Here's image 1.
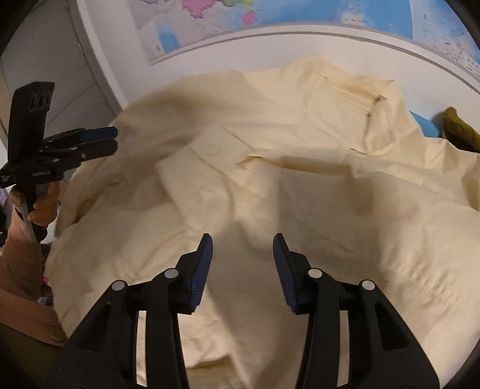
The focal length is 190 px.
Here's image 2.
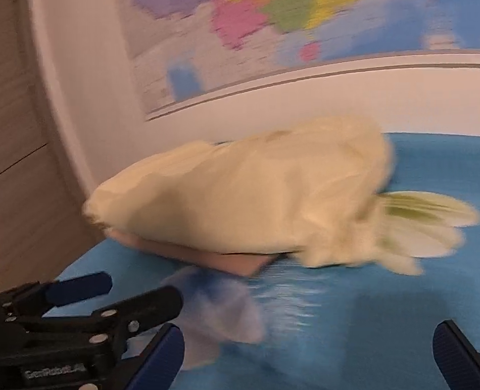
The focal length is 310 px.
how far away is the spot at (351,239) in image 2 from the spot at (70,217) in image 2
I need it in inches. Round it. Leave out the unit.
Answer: 57
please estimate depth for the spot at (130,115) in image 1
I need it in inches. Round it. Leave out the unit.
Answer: 9
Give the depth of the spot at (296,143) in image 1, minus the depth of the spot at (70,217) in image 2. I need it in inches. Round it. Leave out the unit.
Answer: -45
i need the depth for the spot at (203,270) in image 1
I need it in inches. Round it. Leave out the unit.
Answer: 4
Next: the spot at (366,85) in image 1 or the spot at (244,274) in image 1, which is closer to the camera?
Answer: spot at (244,274) in image 1
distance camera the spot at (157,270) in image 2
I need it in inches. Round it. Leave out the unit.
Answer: 14
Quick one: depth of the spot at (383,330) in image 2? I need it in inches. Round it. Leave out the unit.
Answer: 7
